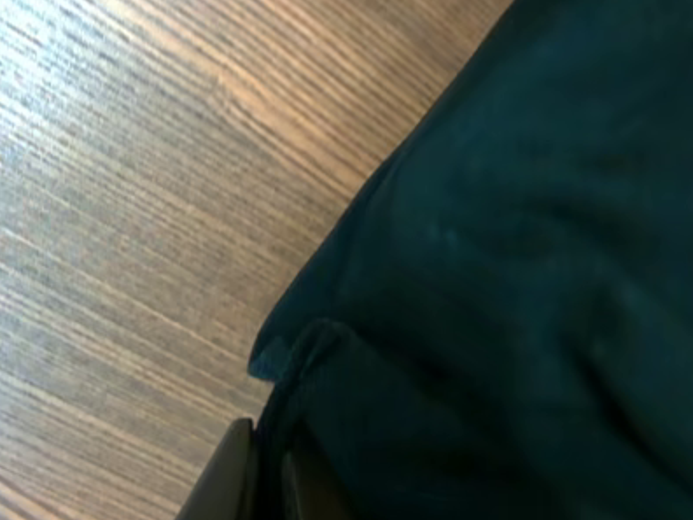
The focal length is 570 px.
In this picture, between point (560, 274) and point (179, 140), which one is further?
point (560, 274)

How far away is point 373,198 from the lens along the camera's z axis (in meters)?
0.167

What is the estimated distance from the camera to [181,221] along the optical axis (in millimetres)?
156

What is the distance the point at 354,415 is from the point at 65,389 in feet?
0.275

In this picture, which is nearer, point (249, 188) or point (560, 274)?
point (249, 188)

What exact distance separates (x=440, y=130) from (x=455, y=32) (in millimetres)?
29

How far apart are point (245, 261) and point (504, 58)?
0.095 m

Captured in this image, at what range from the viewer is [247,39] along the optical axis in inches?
6.08

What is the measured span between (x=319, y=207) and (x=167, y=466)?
88 mm

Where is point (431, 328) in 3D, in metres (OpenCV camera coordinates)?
(0.024, 0.020, 0.174)

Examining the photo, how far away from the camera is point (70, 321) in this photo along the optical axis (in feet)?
0.496

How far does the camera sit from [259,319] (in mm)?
164

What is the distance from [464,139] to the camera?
169mm

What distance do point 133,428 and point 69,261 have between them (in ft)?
0.169

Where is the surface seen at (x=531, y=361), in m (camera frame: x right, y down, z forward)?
(0.056, 0.031, 0.183)

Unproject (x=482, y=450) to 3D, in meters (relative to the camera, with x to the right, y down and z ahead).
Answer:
(0.041, 0.059, 0.184)

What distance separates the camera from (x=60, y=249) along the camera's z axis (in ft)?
0.487

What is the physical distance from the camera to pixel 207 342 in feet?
0.529

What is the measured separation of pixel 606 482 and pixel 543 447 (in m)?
0.027

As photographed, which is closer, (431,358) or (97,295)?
(97,295)

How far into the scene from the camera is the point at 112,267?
0.153 m
